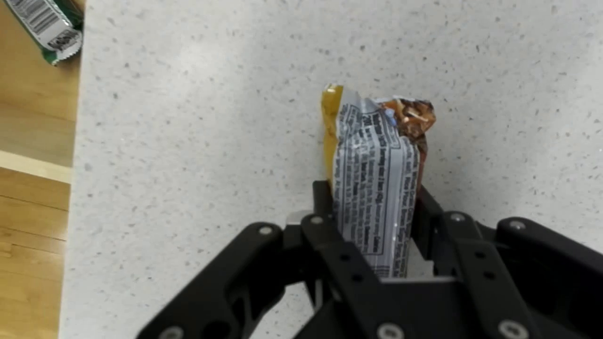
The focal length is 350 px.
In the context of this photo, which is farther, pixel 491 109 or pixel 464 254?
pixel 491 109

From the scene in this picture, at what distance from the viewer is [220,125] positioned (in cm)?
17.6

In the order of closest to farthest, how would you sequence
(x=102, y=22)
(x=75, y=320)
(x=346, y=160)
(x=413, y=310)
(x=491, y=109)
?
(x=413, y=310) → (x=346, y=160) → (x=102, y=22) → (x=491, y=109) → (x=75, y=320)

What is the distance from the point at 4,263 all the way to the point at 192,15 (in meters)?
1.45

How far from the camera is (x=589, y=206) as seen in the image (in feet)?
0.65

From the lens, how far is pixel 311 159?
18.4 centimetres

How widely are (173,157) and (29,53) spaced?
227 mm

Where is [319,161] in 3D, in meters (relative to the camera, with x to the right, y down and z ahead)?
(0.008, -0.004, 0.185)

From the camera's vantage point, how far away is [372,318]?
0.07 m

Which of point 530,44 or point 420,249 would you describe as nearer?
point 420,249

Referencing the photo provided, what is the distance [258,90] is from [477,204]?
13.7 cm

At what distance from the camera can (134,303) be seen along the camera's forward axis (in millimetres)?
207

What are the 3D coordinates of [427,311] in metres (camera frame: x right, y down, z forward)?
(0.031, 0.036, 0.087)

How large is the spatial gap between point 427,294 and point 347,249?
24 millimetres

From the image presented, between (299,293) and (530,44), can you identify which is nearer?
(530,44)

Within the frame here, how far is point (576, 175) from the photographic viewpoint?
0.630ft

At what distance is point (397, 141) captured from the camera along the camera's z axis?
136 millimetres

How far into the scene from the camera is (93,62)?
163 millimetres

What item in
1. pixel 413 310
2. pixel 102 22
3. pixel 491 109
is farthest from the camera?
pixel 491 109

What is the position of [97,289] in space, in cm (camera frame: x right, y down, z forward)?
(-12.1, 7.0, 20.2)

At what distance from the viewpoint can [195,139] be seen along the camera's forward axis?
178 mm

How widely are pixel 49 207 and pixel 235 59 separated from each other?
123.2 centimetres

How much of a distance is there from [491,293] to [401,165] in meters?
0.06
